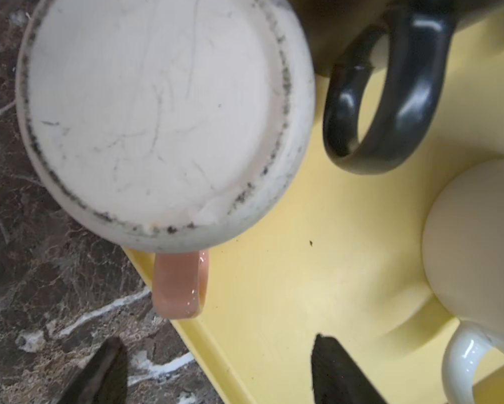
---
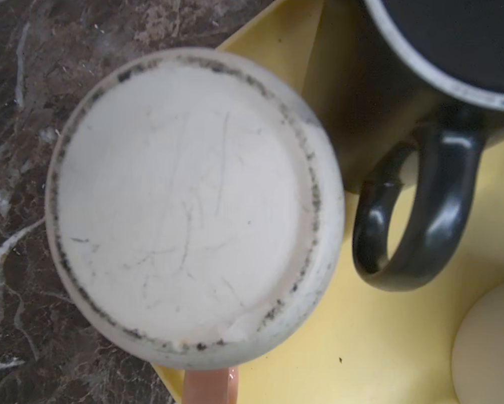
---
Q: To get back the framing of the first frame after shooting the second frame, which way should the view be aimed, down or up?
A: down
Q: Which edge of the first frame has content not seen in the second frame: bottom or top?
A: bottom
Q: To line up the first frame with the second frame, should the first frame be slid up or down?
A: down
